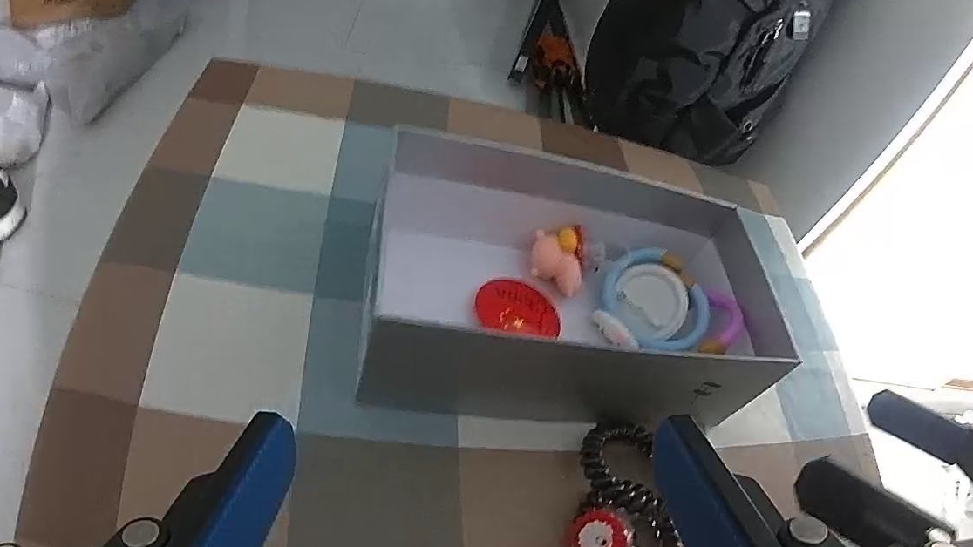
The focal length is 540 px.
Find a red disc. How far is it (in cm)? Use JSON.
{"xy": [507, 306], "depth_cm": 24.7}
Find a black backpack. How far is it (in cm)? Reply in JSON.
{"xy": [711, 18], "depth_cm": 44.7}
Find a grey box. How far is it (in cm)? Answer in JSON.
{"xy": [459, 215], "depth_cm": 25.7}
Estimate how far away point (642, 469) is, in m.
0.222
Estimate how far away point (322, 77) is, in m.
0.320
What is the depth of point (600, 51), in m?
0.637
